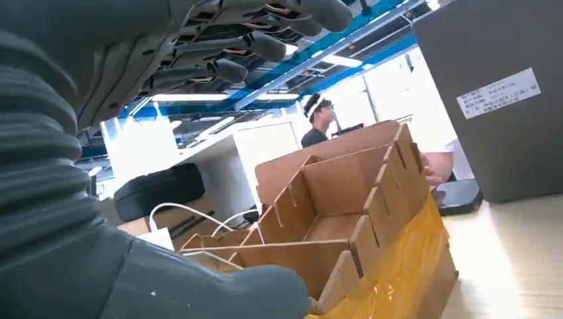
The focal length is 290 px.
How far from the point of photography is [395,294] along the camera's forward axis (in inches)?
6.15

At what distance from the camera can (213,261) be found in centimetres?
13.5

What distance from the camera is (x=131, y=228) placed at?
2.699 ft
